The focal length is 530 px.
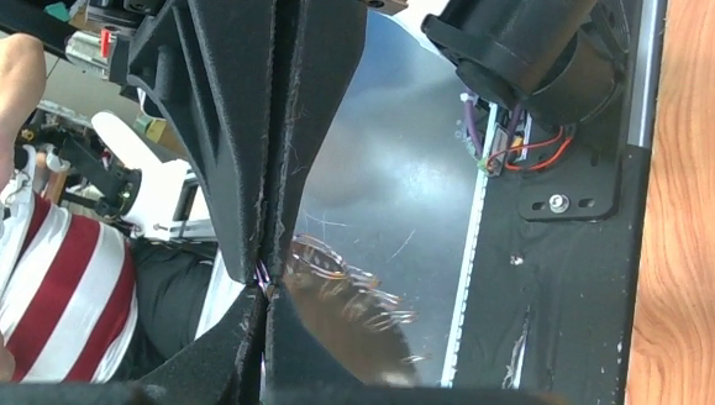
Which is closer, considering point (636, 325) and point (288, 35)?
point (288, 35)

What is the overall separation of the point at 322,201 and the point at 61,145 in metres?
0.613

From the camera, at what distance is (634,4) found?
418mm

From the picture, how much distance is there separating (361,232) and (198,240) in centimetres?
38.2

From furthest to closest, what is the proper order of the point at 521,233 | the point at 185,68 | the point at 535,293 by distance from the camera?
the point at 521,233
the point at 535,293
the point at 185,68

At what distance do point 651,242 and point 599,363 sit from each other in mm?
83

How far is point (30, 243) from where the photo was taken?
81.6 centimetres

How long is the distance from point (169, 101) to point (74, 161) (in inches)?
34.28

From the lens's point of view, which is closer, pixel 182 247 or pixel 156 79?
pixel 156 79

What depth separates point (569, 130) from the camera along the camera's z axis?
414mm

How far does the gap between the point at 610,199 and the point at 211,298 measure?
1.876ft

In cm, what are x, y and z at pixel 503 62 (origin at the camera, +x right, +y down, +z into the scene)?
(8.3, -8.1, 32.3)

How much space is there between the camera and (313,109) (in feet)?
0.461

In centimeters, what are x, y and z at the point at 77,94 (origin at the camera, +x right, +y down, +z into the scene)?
(-190.1, -73.7, 340.6)

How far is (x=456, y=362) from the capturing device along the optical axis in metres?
0.423

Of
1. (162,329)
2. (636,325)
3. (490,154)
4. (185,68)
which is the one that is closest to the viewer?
(185,68)

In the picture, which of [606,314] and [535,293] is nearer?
[606,314]

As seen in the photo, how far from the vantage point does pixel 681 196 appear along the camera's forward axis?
0.354 metres

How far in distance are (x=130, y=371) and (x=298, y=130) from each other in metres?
0.875

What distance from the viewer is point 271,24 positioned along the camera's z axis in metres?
0.135

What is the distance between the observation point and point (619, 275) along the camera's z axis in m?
0.363

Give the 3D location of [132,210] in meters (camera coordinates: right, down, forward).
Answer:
(-0.408, 0.014, 0.921)

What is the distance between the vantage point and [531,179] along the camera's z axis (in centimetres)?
42.7
